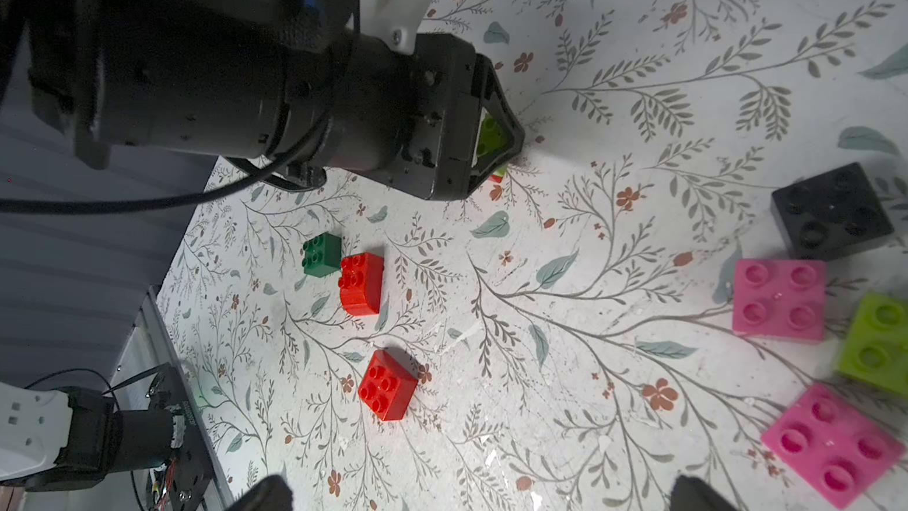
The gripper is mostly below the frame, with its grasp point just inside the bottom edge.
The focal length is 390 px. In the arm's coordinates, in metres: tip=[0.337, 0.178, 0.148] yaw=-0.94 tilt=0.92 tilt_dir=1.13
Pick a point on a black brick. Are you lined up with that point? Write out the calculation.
Black brick: at (830, 210)
Going straight down, the gripper lands at: (627, 453)
Error right in the picture ~ 0.100 m
Error up in the picture ~ 0.096 m
Picture right, in the arm's axes = (cos(yaw), sin(yaw)) = (cos(-0.94), sin(-0.94)) = (0.590, -0.808)
Picture up, in the arm's axes = (-sin(yaw), cos(yaw)) = (0.808, 0.590)
Move = error right * picture right + error up * picture up = 0.100 * (0.590, -0.808) + 0.096 * (0.808, 0.590) = (0.137, -0.024) m
Target = tip + move = (0.337, 0.178) + (0.137, -0.024) = (0.474, 0.154) m
Distance to move = sqrt(0.137**2 + (-0.024)**2) = 0.139 m
Lined up (within 0.02 m)? 0.139 >= 0.02, so no
